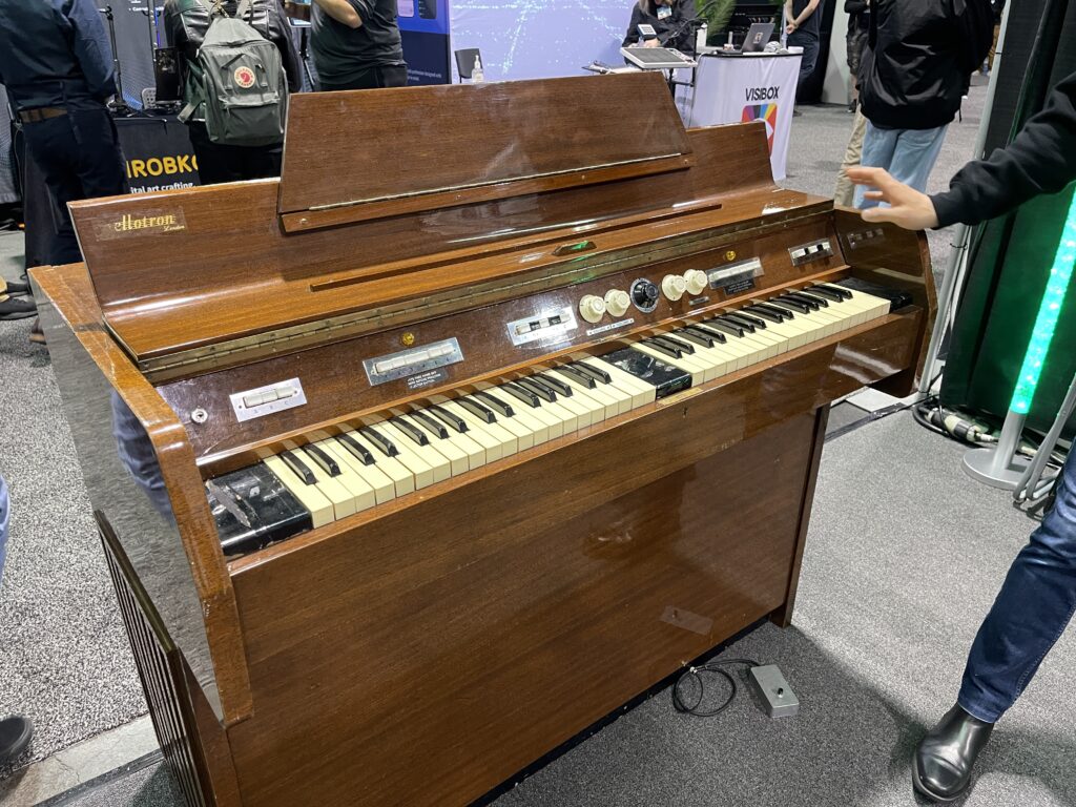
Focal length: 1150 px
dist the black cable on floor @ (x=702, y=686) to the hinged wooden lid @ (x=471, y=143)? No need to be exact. Measured in 3D, the distance from the black cable on floor @ (x=702, y=686) to the hinged wooden lid @ (x=471, y=143) is 1.1 m.
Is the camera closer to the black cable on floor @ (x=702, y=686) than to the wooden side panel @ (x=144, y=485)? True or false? false
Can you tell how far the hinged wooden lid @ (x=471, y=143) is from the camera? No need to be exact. The picture puts the hinged wooden lid @ (x=471, y=143) at a depth of 1.7 m.
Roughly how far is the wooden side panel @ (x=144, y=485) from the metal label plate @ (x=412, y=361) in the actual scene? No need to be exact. The vector from the wooden side panel @ (x=144, y=485) to the metal label plate @ (x=412, y=361) has a length of 0.4 m.
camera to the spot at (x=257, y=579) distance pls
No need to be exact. The picture puts the spot at (x=257, y=579) at a depth of 1.3 m.
